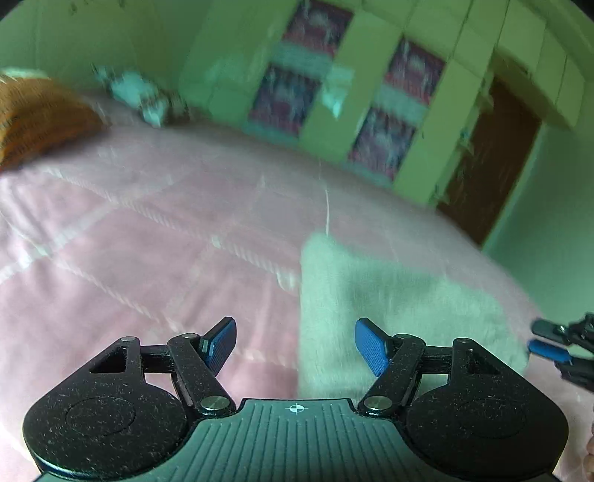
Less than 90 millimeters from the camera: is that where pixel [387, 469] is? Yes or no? yes
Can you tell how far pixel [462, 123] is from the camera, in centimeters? 172.2
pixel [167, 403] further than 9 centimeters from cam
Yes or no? no
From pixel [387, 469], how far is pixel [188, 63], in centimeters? 224.1
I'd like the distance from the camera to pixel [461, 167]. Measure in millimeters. 2380
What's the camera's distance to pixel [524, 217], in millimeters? 2290
